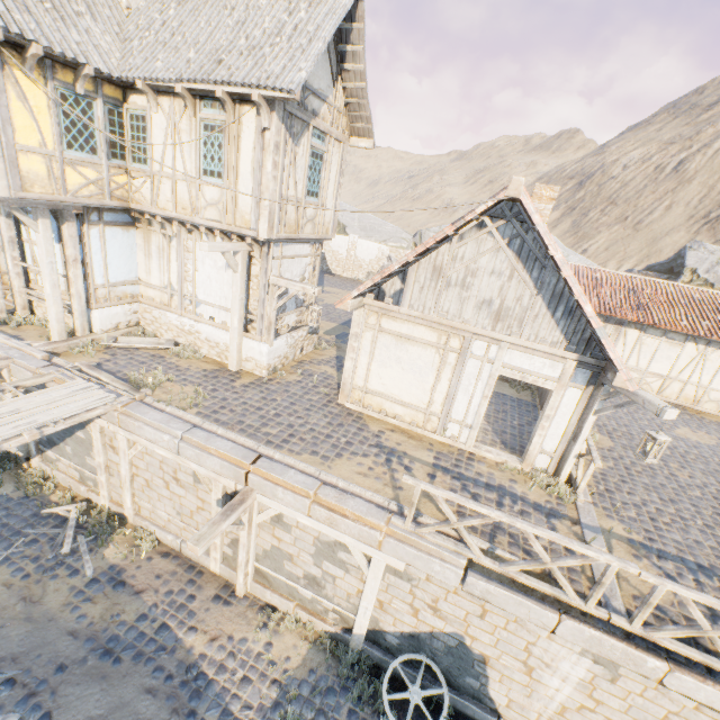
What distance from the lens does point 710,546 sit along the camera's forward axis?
24.5 feet

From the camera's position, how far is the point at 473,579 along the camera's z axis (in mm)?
5816

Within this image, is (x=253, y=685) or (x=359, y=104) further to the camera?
(x=359, y=104)

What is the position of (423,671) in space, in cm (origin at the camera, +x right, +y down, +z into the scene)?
(124, 608, 703)

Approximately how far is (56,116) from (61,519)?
9.57m

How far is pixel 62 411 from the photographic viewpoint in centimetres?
736

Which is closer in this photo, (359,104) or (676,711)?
(676,711)

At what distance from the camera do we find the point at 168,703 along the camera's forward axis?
625 centimetres

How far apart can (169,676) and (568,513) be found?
27.5 feet

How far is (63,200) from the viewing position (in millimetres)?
8727

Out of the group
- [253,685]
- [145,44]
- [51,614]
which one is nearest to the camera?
[253,685]

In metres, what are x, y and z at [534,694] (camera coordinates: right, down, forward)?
(3.01, 5.75, 6.19)

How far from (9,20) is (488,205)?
9665 mm

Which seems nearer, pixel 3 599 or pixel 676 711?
pixel 676 711

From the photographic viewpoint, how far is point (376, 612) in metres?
7.04

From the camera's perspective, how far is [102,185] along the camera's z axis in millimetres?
9477

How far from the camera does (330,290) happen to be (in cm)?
2333

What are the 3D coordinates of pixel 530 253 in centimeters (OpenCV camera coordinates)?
(344, -215, 727)

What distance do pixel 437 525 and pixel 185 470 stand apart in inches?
217

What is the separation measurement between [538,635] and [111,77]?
1442 cm

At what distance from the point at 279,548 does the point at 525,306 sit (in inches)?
285

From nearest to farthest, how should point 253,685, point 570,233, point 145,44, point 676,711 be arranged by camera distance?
point 676,711 → point 253,685 → point 145,44 → point 570,233

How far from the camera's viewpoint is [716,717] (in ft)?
16.8
